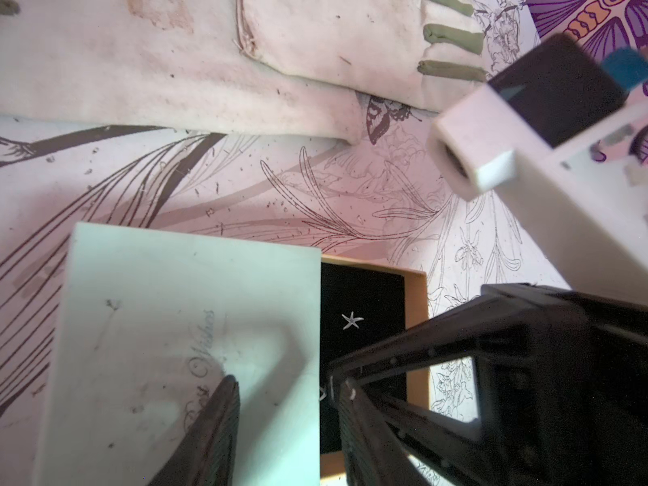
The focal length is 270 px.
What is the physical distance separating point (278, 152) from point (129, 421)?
13.4cm

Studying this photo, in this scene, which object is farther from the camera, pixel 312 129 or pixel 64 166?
pixel 312 129

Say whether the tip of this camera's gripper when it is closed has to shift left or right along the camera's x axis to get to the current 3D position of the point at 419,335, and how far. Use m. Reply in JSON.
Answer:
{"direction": "right", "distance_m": 0.048}

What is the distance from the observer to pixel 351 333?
0.483 ft

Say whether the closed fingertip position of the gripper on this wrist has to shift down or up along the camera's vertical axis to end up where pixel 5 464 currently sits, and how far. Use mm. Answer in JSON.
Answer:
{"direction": "down", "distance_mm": 23}

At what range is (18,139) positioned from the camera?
92 mm

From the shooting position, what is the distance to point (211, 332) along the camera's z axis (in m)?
0.093

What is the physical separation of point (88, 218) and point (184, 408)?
0.082 meters

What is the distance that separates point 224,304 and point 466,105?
0.109 meters

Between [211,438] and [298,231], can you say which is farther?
[298,231]

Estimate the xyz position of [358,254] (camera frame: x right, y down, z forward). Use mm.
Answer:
(21, 7, 183)

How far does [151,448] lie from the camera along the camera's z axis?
0.079 metres

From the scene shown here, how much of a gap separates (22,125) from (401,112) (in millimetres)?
230

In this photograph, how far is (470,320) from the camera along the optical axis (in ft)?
0.345

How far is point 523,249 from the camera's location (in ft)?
1.011

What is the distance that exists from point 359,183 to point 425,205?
0.069 m

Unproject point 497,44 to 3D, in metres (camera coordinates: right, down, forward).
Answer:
(0.198, -0.216, 0.341)

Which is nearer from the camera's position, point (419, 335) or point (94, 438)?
point (94, 438)

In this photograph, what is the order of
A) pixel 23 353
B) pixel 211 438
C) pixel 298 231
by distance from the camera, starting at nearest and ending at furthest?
1. pixel 211 438
2. pixel 23 353
3. pixel 298 231

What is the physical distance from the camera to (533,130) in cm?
9.6

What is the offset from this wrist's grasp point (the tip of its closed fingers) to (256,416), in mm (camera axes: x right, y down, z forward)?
(-13, 11, 4)

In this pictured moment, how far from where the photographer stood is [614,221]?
0.292 feet

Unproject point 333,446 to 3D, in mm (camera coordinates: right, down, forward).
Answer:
(4, 91, 133)

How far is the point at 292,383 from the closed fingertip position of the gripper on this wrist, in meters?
0.014

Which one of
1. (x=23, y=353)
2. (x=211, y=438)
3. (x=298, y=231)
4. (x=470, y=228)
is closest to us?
(x=211, y=438)

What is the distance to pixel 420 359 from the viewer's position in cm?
10.9

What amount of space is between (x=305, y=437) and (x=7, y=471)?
0.105m
